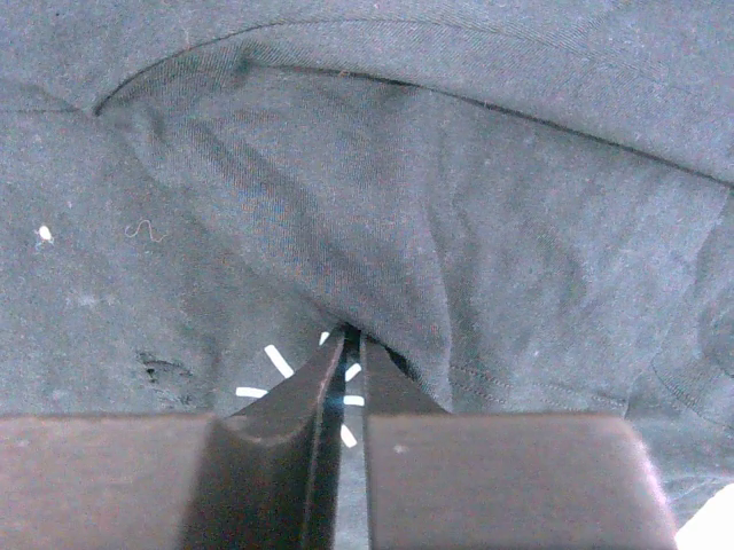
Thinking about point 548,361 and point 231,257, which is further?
point 548,361

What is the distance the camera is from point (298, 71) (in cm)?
12.8

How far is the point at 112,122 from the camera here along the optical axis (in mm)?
123

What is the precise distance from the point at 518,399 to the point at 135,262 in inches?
5.72

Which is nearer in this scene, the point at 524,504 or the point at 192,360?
the point at 524,504

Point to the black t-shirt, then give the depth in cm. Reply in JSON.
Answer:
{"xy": [459, 172], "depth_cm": 14.6}

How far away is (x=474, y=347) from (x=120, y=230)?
123 mm

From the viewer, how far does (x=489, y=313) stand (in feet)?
0.526

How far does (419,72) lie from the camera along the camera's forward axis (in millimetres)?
127

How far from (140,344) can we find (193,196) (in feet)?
0.170

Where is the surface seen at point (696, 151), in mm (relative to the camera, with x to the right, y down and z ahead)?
(109, -42, 149)

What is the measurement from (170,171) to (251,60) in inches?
1.51

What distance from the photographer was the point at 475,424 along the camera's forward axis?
37 mm

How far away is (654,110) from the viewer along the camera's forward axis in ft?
0.465

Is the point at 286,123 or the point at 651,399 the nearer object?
the point at 286,123

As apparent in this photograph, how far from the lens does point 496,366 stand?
16.9 cm

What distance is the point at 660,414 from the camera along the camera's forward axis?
0.191 meters

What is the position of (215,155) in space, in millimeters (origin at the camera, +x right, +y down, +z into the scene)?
(-44, -35, 128)
